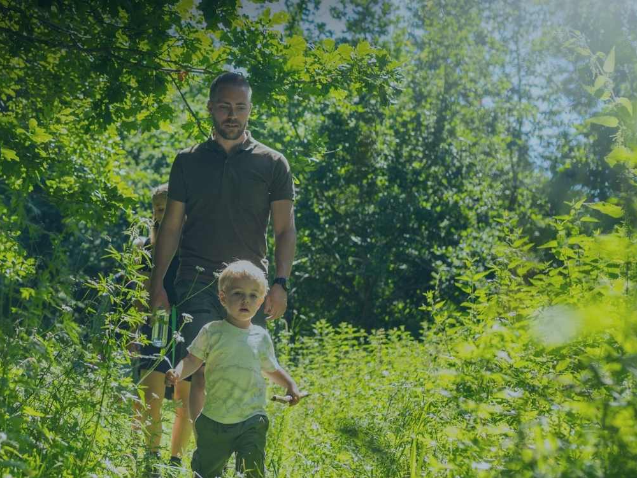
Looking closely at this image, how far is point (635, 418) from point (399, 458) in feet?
7.91

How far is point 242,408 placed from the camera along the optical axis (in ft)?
14.0

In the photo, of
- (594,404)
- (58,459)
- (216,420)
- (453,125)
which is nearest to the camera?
(594,404)

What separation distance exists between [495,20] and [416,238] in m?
8.31

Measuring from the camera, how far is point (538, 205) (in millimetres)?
26931

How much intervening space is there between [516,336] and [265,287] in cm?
137

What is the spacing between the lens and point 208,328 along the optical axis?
445 centimetres

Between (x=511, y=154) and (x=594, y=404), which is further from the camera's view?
(x=511, y=154)

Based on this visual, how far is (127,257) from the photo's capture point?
3674 millimetres

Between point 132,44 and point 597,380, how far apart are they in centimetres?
367

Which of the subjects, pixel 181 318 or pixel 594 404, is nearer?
pixel 594 404

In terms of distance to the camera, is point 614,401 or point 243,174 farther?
point 243,174

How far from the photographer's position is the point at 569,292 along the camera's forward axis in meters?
3.92

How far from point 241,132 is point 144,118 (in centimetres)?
196

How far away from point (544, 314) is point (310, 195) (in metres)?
21.1

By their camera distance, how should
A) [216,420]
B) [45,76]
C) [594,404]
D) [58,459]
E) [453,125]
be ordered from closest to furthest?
[594,404]
[58,459]
[216,420]
[45,76]
[453,125]

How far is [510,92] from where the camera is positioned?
93.3 feet

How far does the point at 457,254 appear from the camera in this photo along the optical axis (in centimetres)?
2181

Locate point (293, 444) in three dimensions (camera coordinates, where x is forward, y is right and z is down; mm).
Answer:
(5866, -150, 1243)

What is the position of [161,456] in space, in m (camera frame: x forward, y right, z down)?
(4.56, -0.75, 1.04)

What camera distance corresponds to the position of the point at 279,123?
2092 cm

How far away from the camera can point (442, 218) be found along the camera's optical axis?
24.5 meters

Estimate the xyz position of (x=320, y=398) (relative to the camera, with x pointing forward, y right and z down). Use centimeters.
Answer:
(678, 1, 111)
